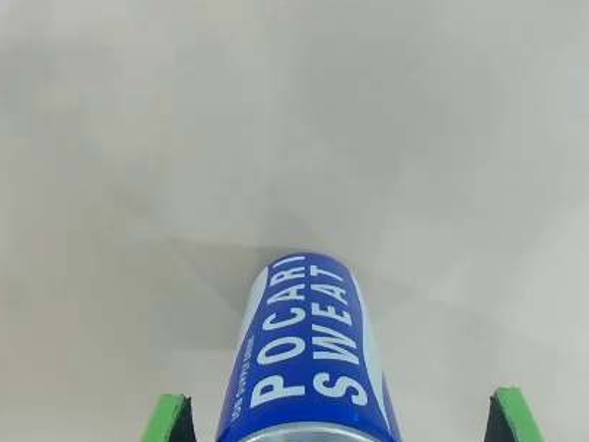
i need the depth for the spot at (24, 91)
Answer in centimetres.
Around 22 cm.
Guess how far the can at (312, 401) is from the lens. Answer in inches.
4 in or so.
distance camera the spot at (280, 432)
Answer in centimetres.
11 cm, roughly.
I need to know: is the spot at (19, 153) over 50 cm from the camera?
No.
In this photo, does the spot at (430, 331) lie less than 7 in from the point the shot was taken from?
No.
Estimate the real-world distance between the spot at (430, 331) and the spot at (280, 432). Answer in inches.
Close to 6 in.
